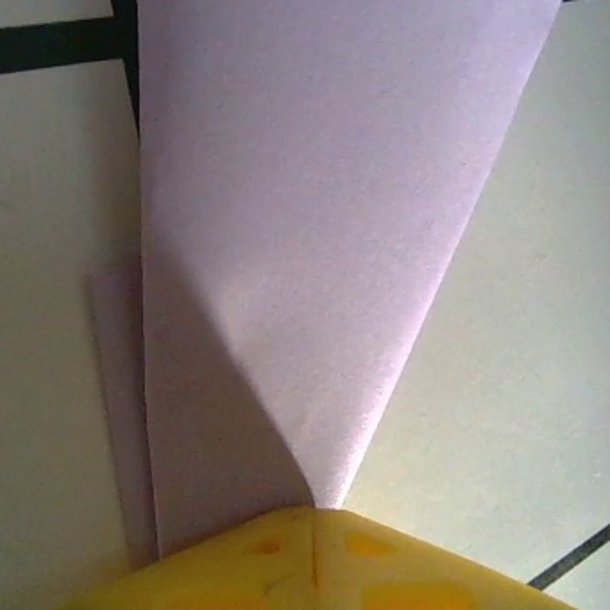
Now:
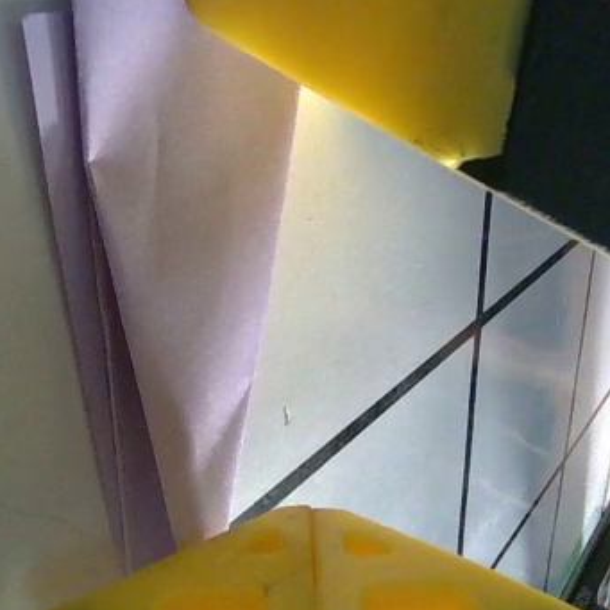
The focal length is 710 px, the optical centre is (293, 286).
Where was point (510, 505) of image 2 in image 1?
out of view
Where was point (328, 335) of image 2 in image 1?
[456, 523]
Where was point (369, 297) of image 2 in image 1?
[511, 478]
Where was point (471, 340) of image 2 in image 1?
out of view
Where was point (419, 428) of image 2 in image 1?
[595, 603]
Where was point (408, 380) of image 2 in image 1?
[575, 554]
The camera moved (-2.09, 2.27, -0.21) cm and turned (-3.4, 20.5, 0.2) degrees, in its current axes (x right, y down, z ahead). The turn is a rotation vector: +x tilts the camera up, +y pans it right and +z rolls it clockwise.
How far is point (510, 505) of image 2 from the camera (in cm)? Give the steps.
Same point in image 1: out of view, so can't triangulate
Depth ≈ 23.2 cm
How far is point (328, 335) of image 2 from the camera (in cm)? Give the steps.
Same point in image 1: (456, 523)
Lens distortion: small
Corrected for the turn = (456, 523) rotated by (3.4, -20.5, -0.2) degrees = (199, 473)
Parallax in y = 473 - 335 = 138 px
Pixels from centre = 473 - 286 = 187 px
Depth = (focal length · move down - pixels from centre · move ahead) / parallax = (710 · 2.27 - 187 · (-0.21)) / 138 = (1611.7 - (-39.27)) / 138 = 1650.97 / 138 = 12.0 cm
